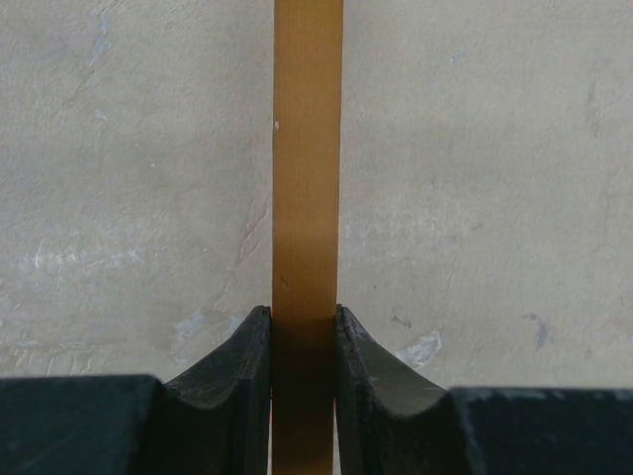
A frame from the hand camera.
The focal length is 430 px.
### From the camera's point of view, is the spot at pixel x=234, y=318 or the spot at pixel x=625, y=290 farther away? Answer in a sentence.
The spot at pixel x=625, y=290 is further.

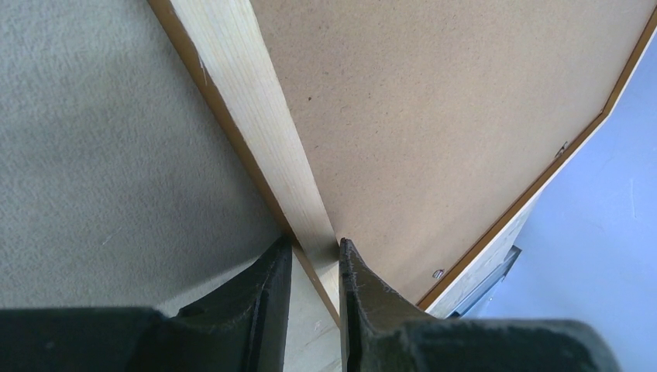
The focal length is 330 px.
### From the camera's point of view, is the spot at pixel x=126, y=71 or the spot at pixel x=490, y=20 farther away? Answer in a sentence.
The spot at pixel x=490, y=20 is further.

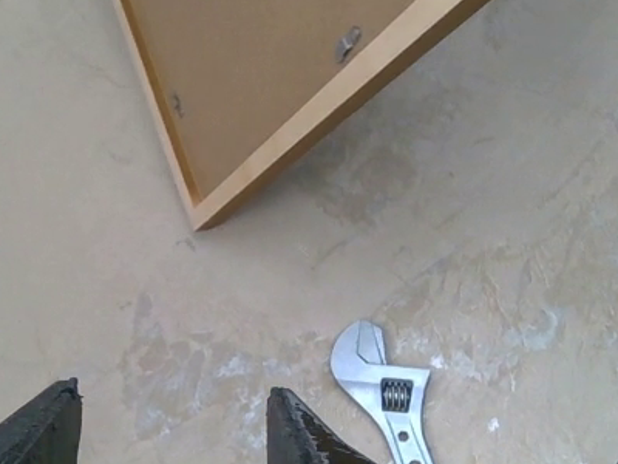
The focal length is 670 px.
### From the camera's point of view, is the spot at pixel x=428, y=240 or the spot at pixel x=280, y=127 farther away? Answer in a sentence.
The spot at pixel x=428, y=240 is further.

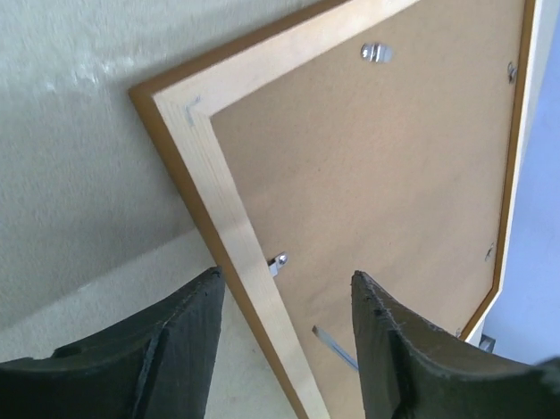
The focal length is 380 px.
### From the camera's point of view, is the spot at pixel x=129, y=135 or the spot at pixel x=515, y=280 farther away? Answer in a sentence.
The spot at pixel x=515, y=280 is further.

